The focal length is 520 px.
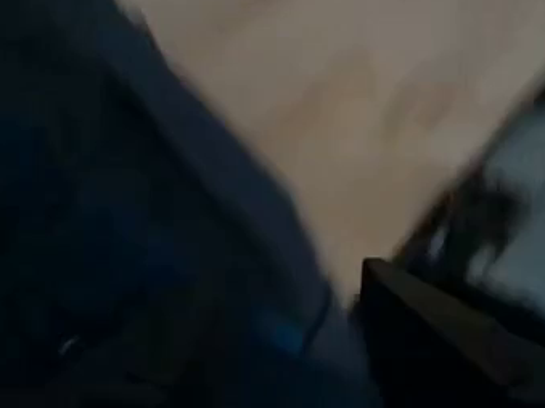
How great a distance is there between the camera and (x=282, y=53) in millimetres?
258

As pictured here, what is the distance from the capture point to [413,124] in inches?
13.92

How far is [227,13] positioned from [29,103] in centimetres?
9.7

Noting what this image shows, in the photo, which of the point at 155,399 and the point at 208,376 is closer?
the point at 155,399

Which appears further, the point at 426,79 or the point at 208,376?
the point at 426,79

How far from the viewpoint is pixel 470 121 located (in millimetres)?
404

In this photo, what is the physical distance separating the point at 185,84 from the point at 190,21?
0.087 feet

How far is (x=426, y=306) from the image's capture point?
0.266 ft

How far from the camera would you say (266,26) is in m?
0.246

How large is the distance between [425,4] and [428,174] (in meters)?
0.120

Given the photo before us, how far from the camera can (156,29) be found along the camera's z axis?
20.9 centimetres

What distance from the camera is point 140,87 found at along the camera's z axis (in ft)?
0.681

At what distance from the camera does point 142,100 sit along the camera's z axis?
0.209 meters

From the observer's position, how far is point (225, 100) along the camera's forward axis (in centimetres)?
24.3

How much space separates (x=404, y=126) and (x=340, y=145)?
63mm

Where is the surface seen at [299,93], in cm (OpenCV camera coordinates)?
(1.4, -5.8, 27.3)

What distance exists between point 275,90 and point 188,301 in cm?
19.6

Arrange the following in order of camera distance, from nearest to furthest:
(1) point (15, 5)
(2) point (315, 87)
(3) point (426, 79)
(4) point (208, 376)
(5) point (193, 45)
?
1. (4) point (208, 376)
2. (1) point (15, 5)
3. (5) point (193, 45)
4. (2) point (315, 87)
5. (3) point (426, 79)

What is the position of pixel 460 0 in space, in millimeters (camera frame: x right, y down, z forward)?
(127, -137, 350)

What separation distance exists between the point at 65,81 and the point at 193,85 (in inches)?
2.33

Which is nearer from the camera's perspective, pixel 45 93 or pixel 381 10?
pixel 45 93

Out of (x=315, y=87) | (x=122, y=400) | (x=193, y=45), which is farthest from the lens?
(x=315, y=87)

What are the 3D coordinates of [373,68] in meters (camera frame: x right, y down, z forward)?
(0.060, -0.081, 0.309)
